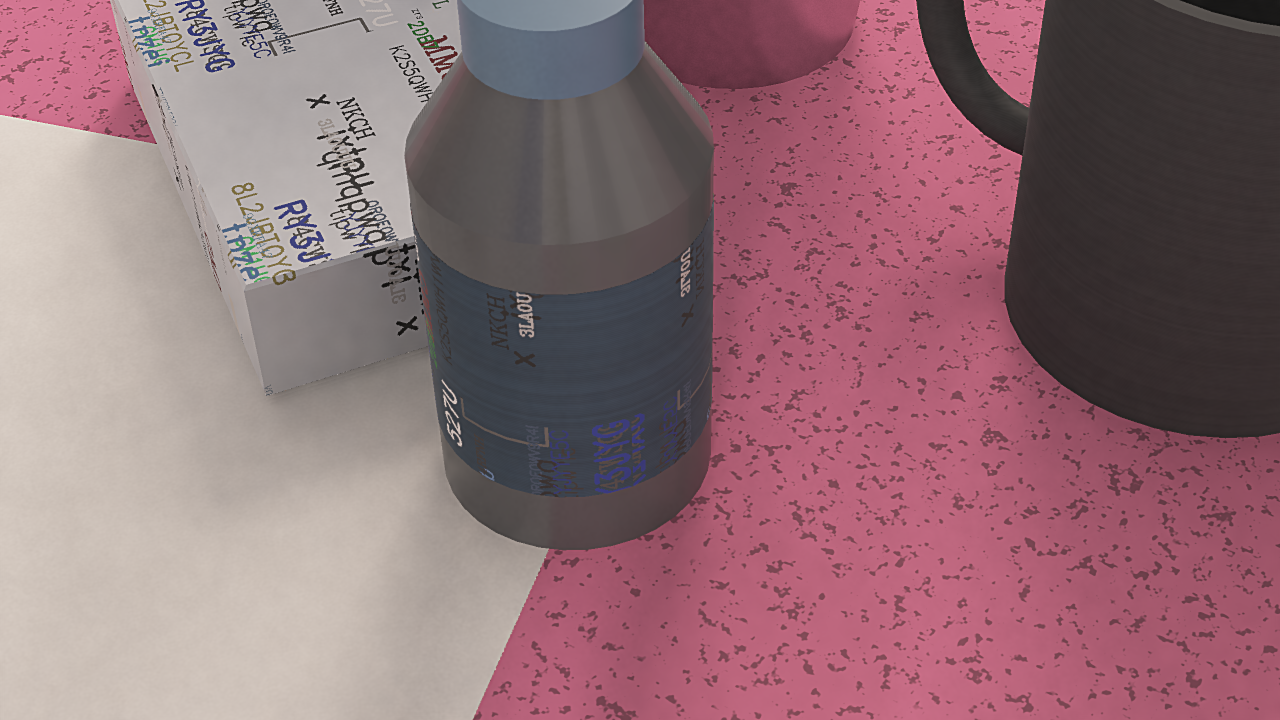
Quick one: depth of the box seen at <297, 163> (inches)?
Answer: Maybe 16.0 in.
What depth does the camera see the bottle seen at <566, 272> at (inches)?
Answer: Around 12.6 in.
How far does the point at <493, 27> lie from the point of view of this shot (inches)?
Answer: It's about 12.0 in away.
What is the distance between the camera and the point at <345, 357> (inches)?
Answer: Approximately 15.8 in.
How far does the camera sit from the point at <1043, 313> (inches)?
Answer: The depth is 15.6 in.
Depth reading at the point at <1202, 210> (inches)?
Answer: Around 13.8 in.
how about the point at <1130, 295>, is it farther than 30 in from the camera
Answer: no
